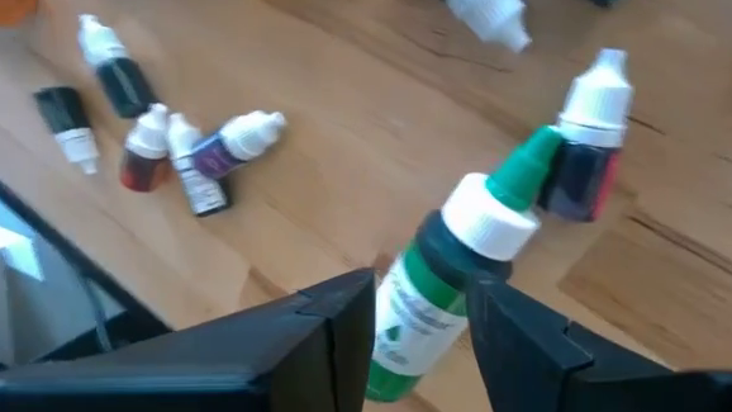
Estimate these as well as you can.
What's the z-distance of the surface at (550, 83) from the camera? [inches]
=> Roughly 5.0 inches
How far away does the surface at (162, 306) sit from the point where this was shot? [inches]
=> Roughly 10.7 inches
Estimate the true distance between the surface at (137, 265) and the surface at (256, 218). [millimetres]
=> Roughly 118 millimetres
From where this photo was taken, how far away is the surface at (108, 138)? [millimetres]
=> Roughly 240 millimetres
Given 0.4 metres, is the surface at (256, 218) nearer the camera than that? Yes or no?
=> Yes
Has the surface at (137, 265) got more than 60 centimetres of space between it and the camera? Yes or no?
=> No
